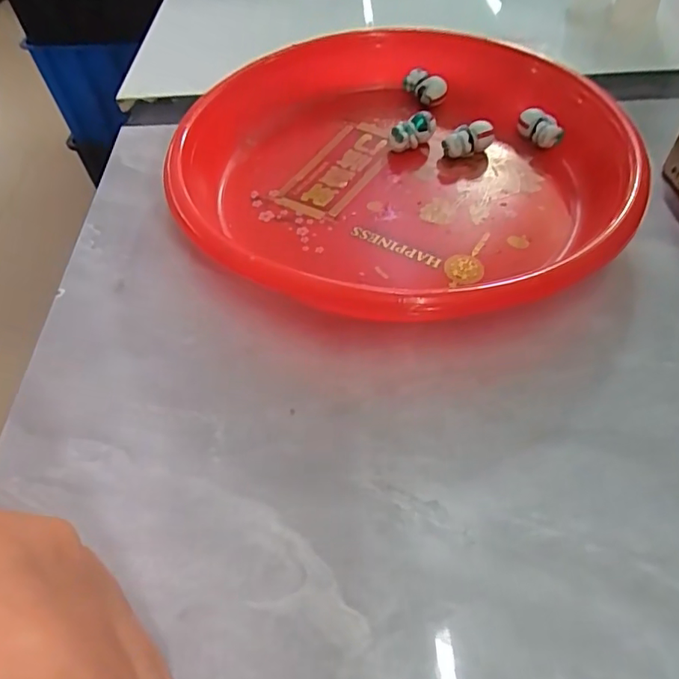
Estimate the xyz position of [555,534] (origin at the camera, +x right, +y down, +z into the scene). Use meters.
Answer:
(0.062, 0.056, 0.154)

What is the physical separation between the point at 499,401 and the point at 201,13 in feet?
2.260

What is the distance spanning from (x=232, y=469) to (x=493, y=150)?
194mm

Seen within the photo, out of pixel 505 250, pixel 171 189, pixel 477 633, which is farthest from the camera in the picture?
pixel 505 250

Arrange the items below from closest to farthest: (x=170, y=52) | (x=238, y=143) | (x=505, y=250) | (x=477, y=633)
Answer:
(x=477, y=633) → (x=505, y=250) → (x=238, y=143) → (x=170, y=52)

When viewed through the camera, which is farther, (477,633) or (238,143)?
(238,143)

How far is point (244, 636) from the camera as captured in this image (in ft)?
0.459

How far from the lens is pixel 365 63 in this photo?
11.44 inches

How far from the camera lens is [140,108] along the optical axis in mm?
301

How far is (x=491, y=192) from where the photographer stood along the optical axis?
0.797 ft

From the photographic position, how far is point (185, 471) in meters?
0.168

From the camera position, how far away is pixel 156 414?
0.181 metres

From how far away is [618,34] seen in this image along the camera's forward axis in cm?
35.4

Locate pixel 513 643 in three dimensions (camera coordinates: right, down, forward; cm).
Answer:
(4.5, 7.8, 13.7)

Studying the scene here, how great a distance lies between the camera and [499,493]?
16.1 centimetres

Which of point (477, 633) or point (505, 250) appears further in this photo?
point (505, 250)

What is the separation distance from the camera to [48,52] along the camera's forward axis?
110.3 cm

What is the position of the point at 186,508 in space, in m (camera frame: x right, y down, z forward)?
(-0.046, 0.051, 0.162)

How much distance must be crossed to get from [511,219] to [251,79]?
150 millimetres

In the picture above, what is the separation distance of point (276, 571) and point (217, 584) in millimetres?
17

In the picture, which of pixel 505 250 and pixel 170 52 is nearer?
pixel 505 250

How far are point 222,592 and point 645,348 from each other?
0.163m

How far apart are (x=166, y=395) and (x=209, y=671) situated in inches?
3.43
